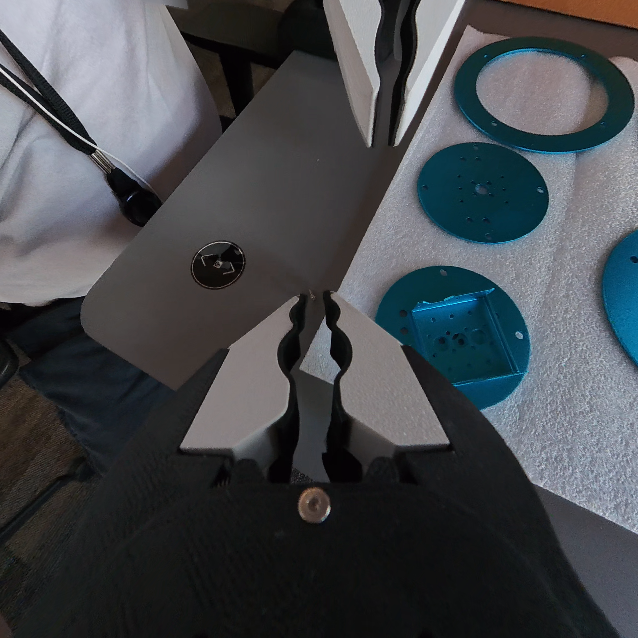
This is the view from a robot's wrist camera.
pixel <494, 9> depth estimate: 0.236 meters.
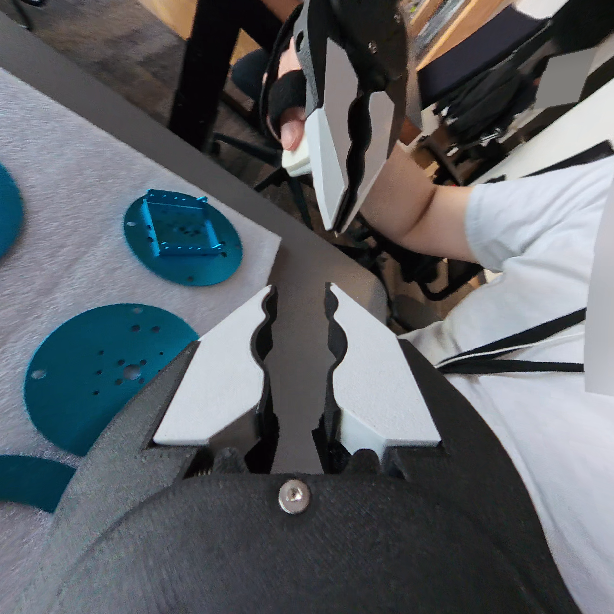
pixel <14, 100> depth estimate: 0.165 meters.
